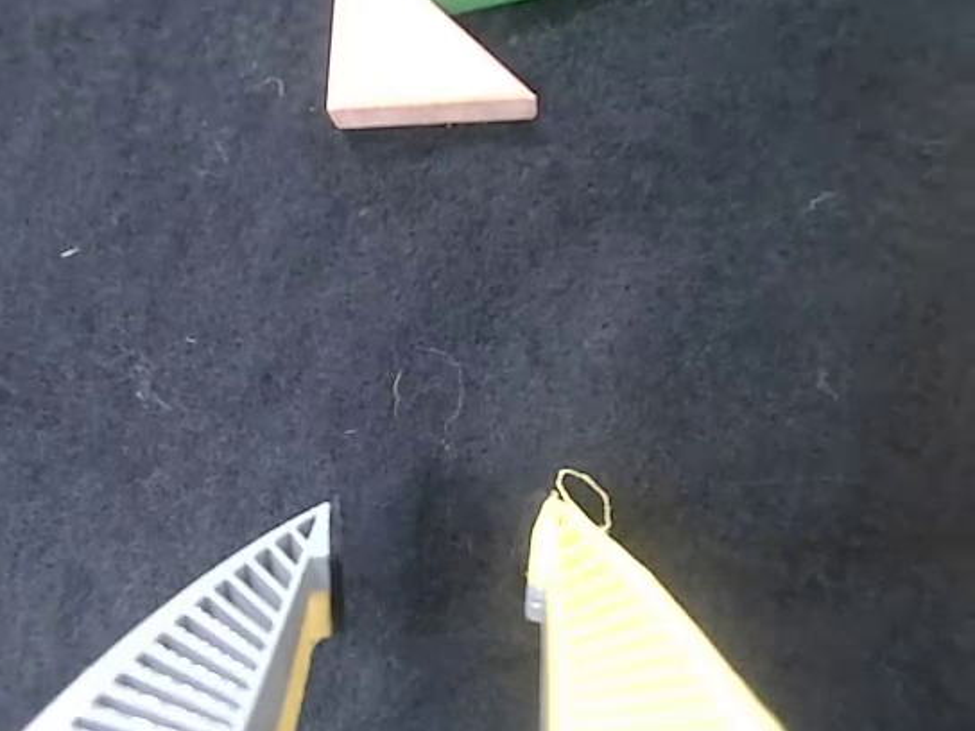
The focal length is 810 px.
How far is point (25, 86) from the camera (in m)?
0.17
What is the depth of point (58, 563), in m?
0.16
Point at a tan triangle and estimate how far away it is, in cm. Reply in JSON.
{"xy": [420, 67], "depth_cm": 14.3}
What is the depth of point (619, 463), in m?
0.14
